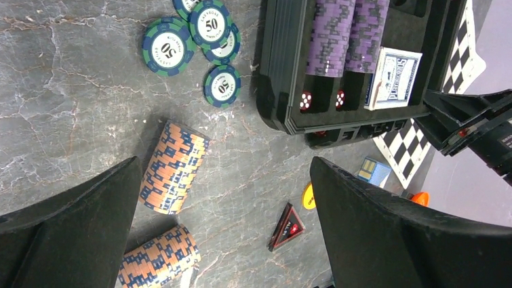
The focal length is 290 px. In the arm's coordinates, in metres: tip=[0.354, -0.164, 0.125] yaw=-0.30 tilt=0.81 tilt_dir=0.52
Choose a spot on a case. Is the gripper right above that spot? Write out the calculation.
Case: at (283, 64)
Where the gripper would land: (144, 113)
Error right in the picture ~ 0.109 m
Error up in the picture ~ 0.036 m
Picture right, in the arm's axes = (cos(yaw), sin(yaw)) = (cos(-0.30), sin(-0.30)) = (0.955, -0.296)
Picture up, in the arm's axes = (-sin(yaw), cos(yaw)) = (0.296, 0.955)
Move = error right * picture right + error up * picture up = 0.109 * (0.955, -0.296) + 0.036 * (0.296, 0.955) = (0.115, 0.002) m
Goal = tip + move = (0.354, -0.164) + (0.115, 0.002) = (0.469, -0.162) m
Distance to move = sqrt(0.115**2 + 0.002**2) = 0.115 m
Lined up (within 0.02 m)? 0.115 >= 0.02, so no
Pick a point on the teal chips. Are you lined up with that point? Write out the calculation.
Teal chips: at (198, 24)
Where the gripper would land: (144, 113)
Error right in the picture ~ 0.048 m
Error up in the picture ~ 0.069 m
Picture right, in the arm's axes = (cos(yaw), sin(yaw)) = (cos(-0.30), sin(-0.30)) = (0.955, -0.296)
Picture up, in the arm's axes = (-sin(yaw), cos(yaw)) = (0.296, 0.955)
Move = error right * picture right + error up * picture up = 0.048 * (0.955, -0.296) + 0.069 * (0.296, 0.955) = (0.066, 0.052) m
Goal = tip + move = (0.354, -0.164) + (0.066, 0.052) = (0.420, -0.112) m
Distance to move = sqrt(0.066**2 + 0.052**2) = 0.084 m
Lined up (within 0.02 m)? 0.084 >= 0.02, so no
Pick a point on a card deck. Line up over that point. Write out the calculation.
Card deck: at (395, 78)
Where the gripper would land: (144, 113)
Error right in the picture ~ 0.266 m
Error up in the picture ~ 0.011 m
Picture right, in the arm's axes = (cos(yaw), sin(yaw)) = (cos(-0.30), sin(-0.30)) = (0.955, -0.296)
Picture up, in the arm's axes = (-sin(yaw), cos(yaw)) = (0.296, 0.955)
Move = error right * picture right + error up * picture up = 0.266 * (0.955, -0.296) + 0.011 * (0.296, 0.955) = (0.257, -0.068) m
Goal = tip + move = (0.354, -0.164) + (0.257, -0.068) = (0.611, -0.232) m
Distance to move = sqrt(0.257**2 + (-0.068)**2) = 0.266 m
Lined up already (within 0.02 m)? 0.266 >= 0.02, so no
